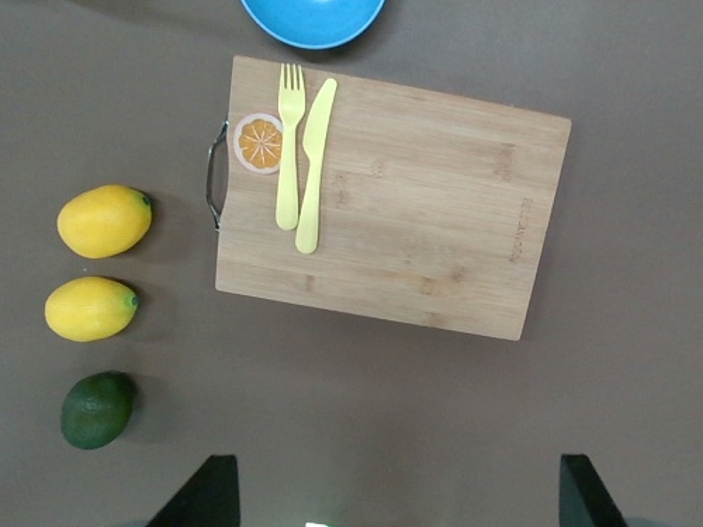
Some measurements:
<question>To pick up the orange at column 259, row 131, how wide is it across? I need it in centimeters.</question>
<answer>approximately 4.5 centimeters</answer>
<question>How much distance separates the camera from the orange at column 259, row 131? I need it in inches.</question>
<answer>approximately 20.4 inches</answer>
